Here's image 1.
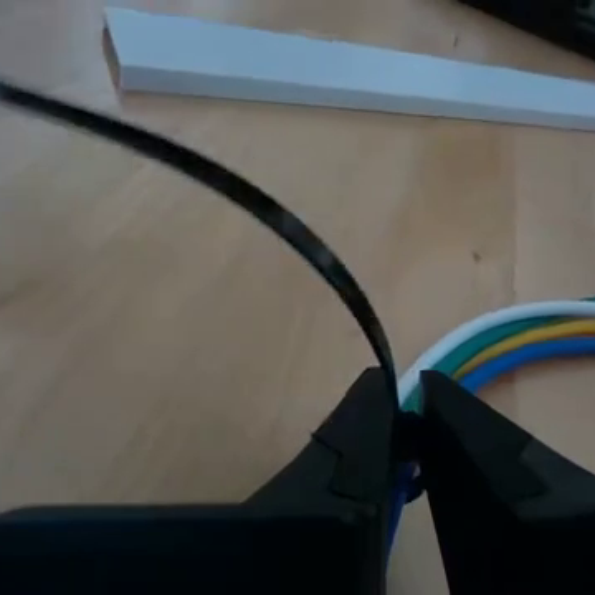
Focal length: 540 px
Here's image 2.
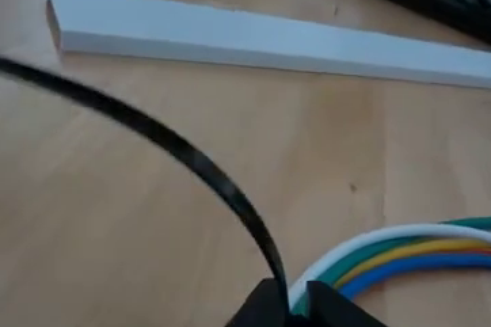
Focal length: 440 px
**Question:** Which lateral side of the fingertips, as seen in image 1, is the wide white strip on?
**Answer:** left

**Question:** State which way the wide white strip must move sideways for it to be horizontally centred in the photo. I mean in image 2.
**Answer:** right

